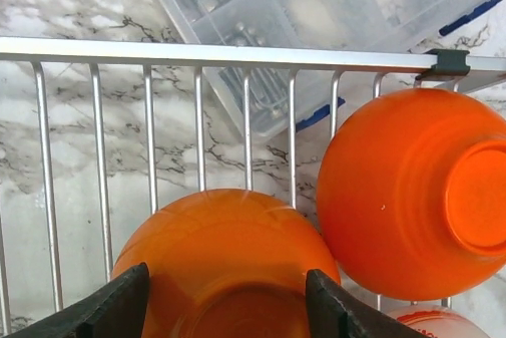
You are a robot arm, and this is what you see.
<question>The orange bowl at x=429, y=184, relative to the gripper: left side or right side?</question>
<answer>Right</answer>
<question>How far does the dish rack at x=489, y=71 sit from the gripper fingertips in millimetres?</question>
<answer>161 mm</answer>
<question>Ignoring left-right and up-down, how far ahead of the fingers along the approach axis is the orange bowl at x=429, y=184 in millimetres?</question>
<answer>37 mm</answer>
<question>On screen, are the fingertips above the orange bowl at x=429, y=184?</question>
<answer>No</answer>
